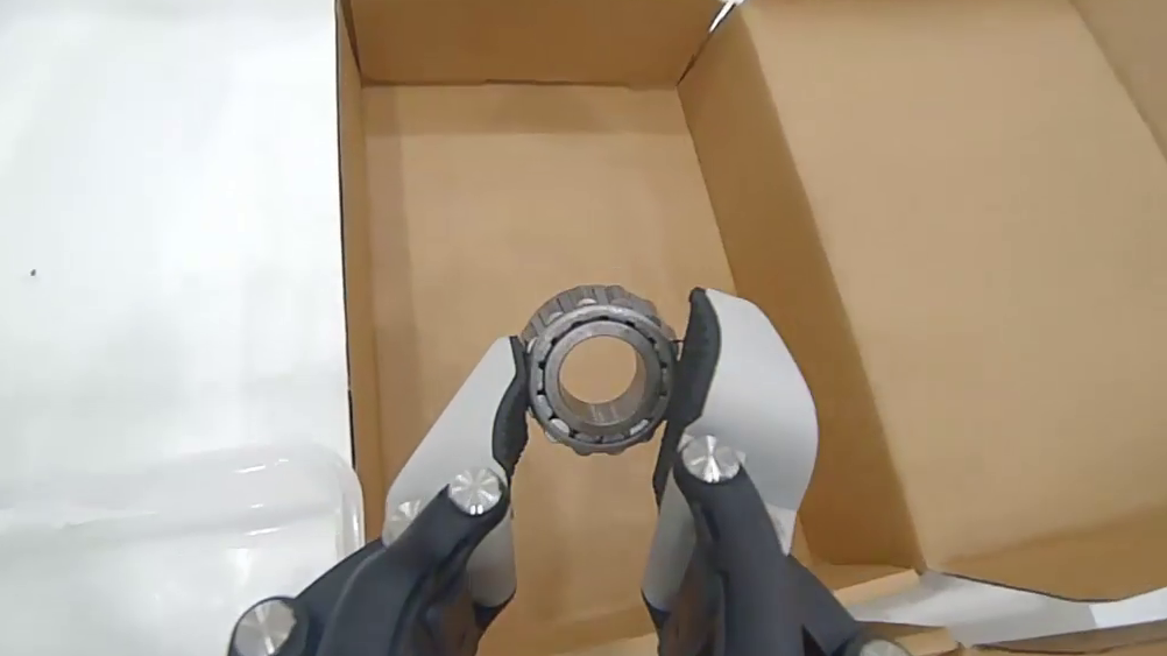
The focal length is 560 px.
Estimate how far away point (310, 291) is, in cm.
28.2
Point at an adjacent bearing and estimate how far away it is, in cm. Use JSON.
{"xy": [584, 312], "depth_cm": 12.4}
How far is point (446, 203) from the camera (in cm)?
30.7
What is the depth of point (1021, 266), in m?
0.249
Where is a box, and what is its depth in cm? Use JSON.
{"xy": [1034, 232], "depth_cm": 25.4}
